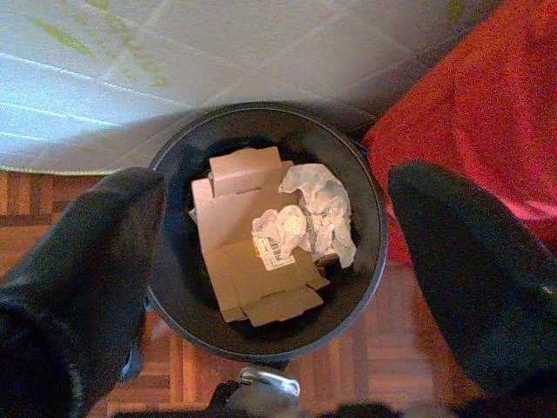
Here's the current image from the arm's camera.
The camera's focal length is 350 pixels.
In the real scene, the point at (x=235, y=231) and the point at (x=464, y=299) are separated by 48.1 centimeters, point to point.
From the viewpoint of this photo, the point at (x=184, y=164) is 46.9 centimeters away.
The point at (x=427, y=21) has a depth from the camera of 28.9 centimeters.
Of the point at (x=545, y=92) and the point at (x=235, y=231), the one with the larger depth is the point at (x=235, y=231).
The camera's distance to the point at (x=464, y=299) comes out to 7.1 centimeters.
